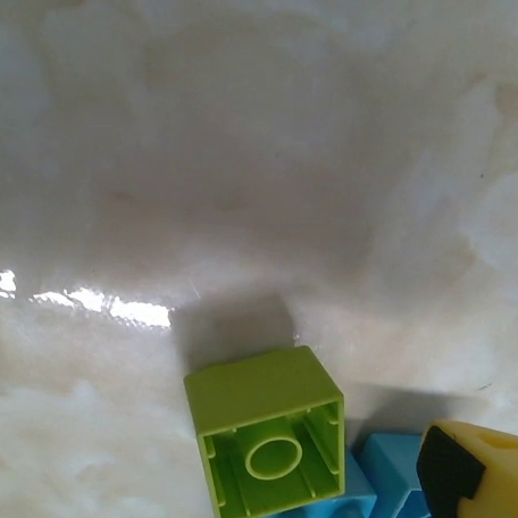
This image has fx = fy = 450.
What's the actual width across the loose lime brick seen at [270, 436]?
A. 270 mm
B. 66 mm
C. 133 mm
D. 32 mm
=> D
Camera distance of the loose lime brick seen at [270, 436]?
A. 49 mm
B. 99 mm
=> B
